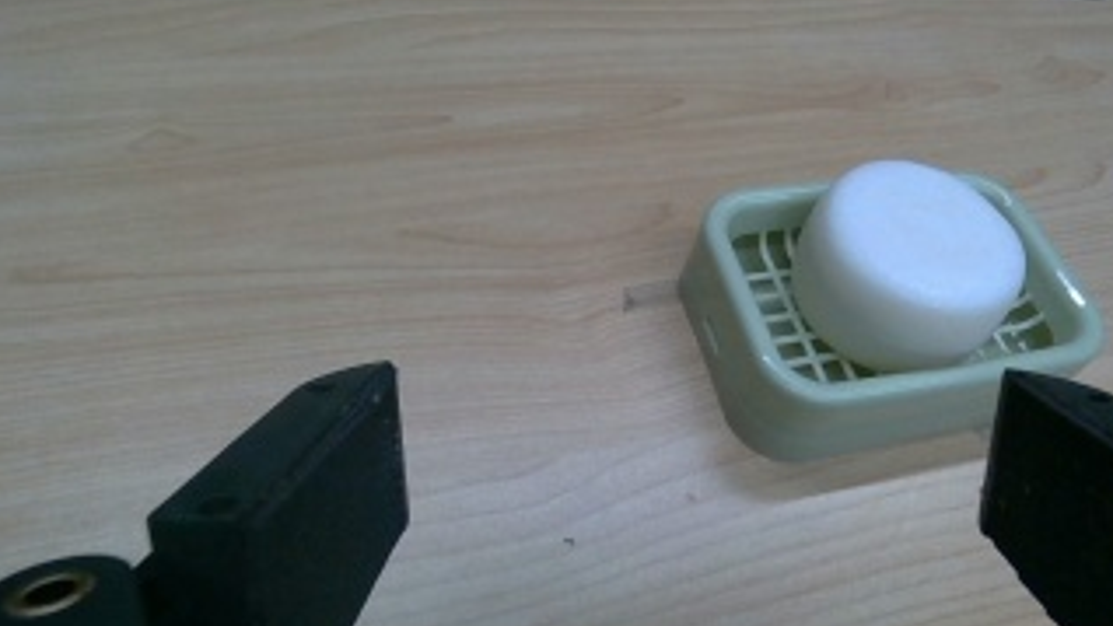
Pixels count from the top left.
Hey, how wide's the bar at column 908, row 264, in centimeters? 6.2 centimeters
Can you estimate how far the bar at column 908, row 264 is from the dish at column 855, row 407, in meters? 0.044 meters
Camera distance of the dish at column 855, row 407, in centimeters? 21.7 centimeters
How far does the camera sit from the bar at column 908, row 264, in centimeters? 21.7 centimeters
